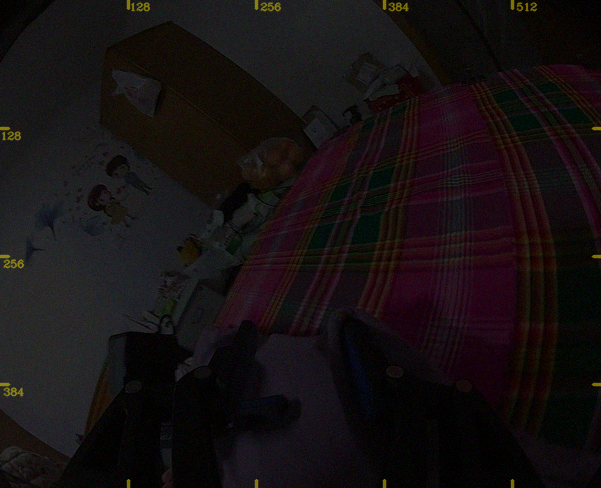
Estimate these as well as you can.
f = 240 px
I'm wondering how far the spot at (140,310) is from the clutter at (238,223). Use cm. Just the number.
103.8

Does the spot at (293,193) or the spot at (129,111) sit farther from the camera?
spot at (129,111)

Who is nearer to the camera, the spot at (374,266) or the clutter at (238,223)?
spot at (374,266)

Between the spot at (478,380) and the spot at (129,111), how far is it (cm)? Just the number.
185.6

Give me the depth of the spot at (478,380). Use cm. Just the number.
8.8

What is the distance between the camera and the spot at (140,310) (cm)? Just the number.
136.4

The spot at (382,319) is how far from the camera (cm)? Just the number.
16.6

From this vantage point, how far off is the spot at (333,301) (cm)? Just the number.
21.8

